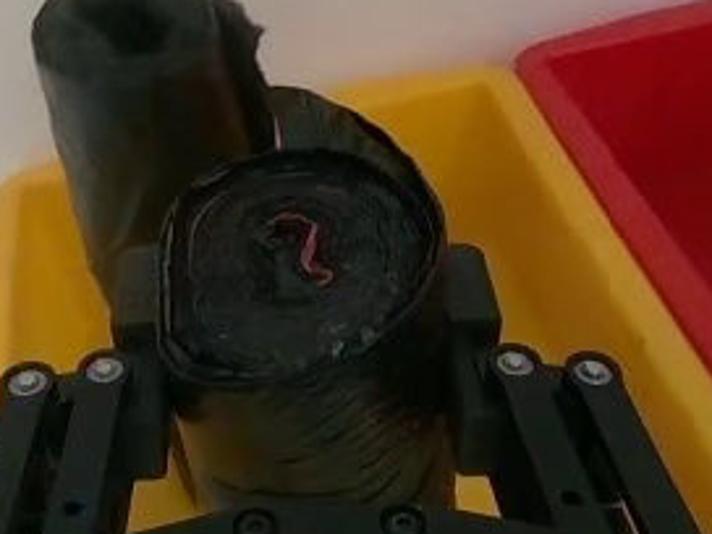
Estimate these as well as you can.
> depth from camera for the garbage bag near 302,242
In cm, please.
17.0 cm
> 7 cm — is point 522,480 closer than that to the camera? Answer yes or no.
no
> Which object, point 480,27 or point 336,341, has more distance to the camera?
point 480,27
> Is point 116,218 set back farther from the camera than point 655,171? Answer yes or no.
no
